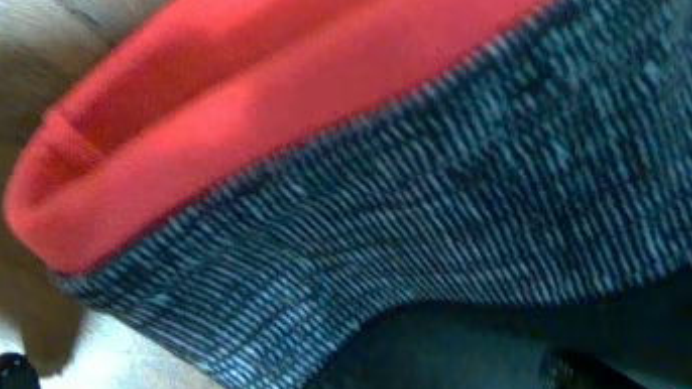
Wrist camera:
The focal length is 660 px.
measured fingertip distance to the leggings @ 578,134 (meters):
0.057
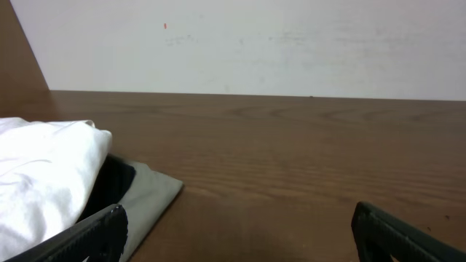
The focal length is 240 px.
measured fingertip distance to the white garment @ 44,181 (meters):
0.200
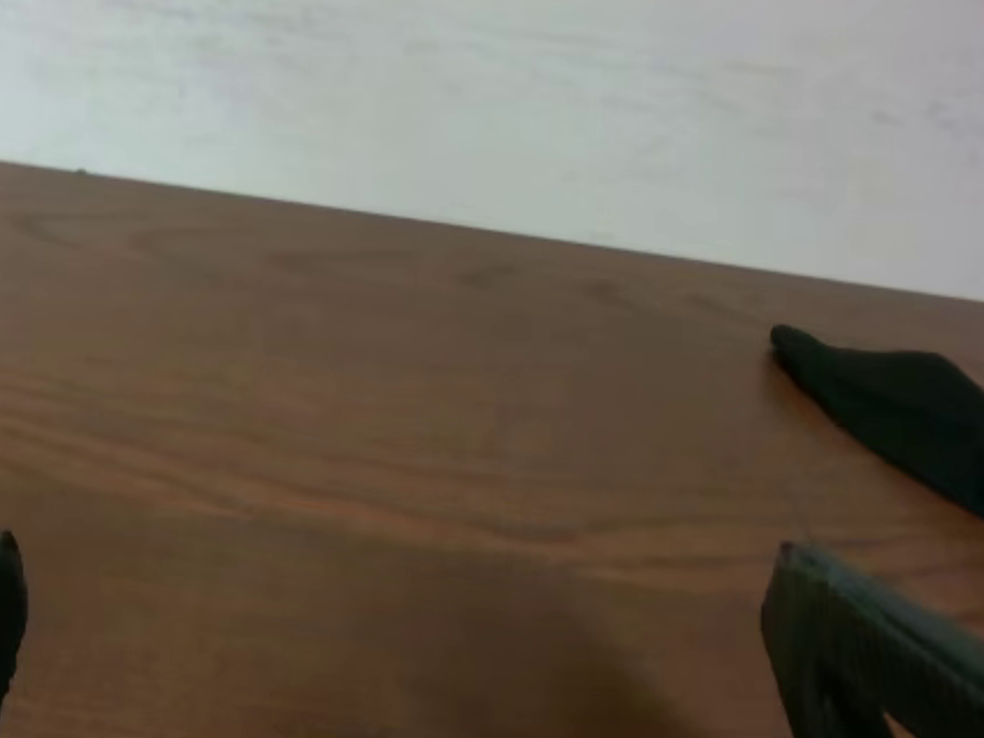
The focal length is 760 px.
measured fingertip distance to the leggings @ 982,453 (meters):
0.423
